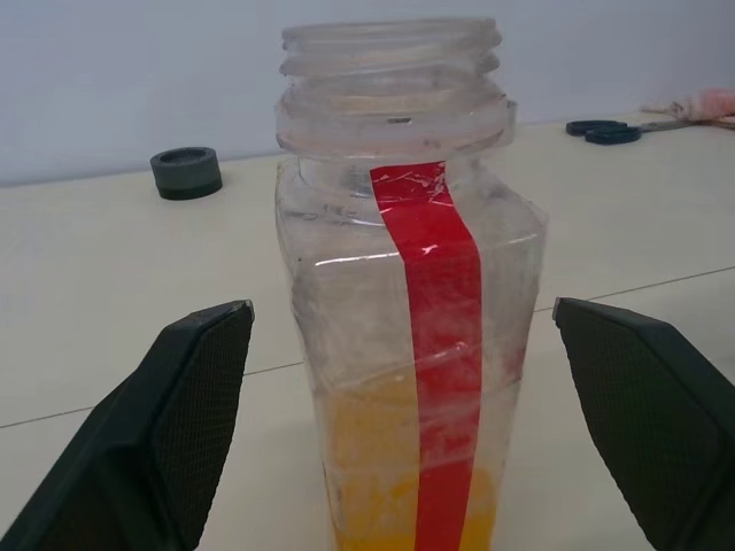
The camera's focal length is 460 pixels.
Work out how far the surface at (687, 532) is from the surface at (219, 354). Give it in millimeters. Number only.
77
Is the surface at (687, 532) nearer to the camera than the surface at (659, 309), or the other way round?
surface at (687, 532)
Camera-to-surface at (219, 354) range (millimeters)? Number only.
80
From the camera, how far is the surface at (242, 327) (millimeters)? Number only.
95
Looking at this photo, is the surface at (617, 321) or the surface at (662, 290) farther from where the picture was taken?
surface at (662, 290)
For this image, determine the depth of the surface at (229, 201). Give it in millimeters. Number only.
418
